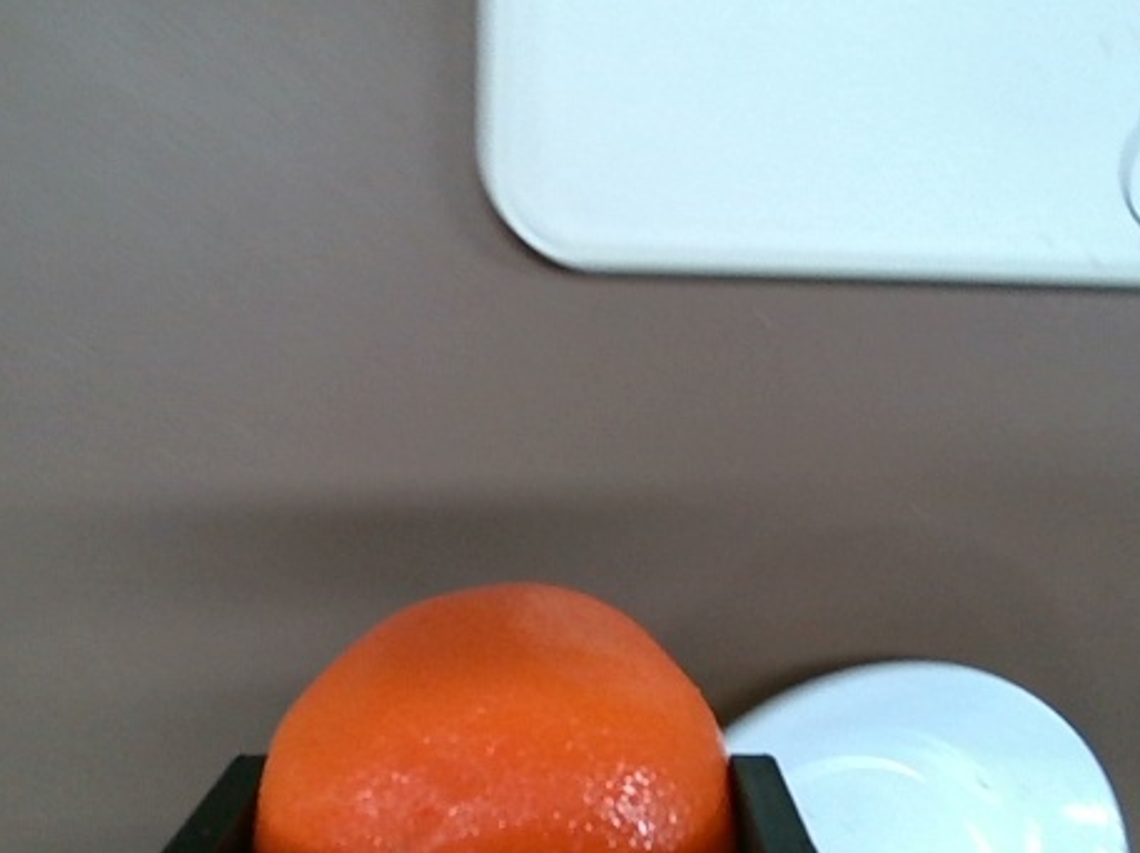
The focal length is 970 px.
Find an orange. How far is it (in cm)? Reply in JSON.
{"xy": [497, 816], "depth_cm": 11.7}
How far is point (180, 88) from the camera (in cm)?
27.7
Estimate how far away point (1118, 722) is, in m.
0.40
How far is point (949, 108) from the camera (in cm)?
33.7
